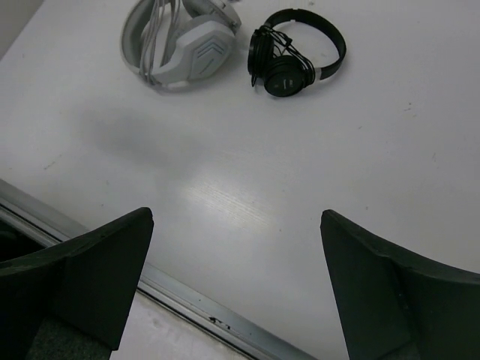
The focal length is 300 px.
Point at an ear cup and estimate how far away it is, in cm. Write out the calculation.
Position in the image: (283, 76)
Endpoints: (263, 76), (304, 76)
Size in the image = 304 - 263 = 41 px
Physical size: about 6.5 cm
Depth = focal length * physical size / size in the image = 300 * 6.5 / 41 = 47.6 cm
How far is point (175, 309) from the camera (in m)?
0.441
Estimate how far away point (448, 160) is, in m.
0.441
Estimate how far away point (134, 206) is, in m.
0.495
